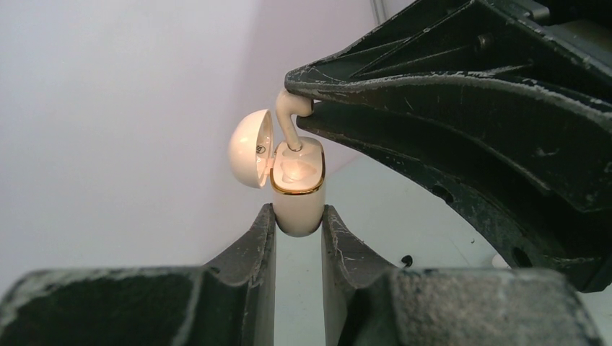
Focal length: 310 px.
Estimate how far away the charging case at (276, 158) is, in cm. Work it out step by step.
Actual size ≈ 4.9 cm
Edges: (242, 119), (323, 212)
Apparent size = √((323 - 242)² + (212 - 119)²) = 123 px
Depth = focal length × actual size / apparent size = 310 × 4.9 / 123 = 12.3 cm
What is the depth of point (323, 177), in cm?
12.3
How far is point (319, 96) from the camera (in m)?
0.127
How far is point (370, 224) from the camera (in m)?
0.641
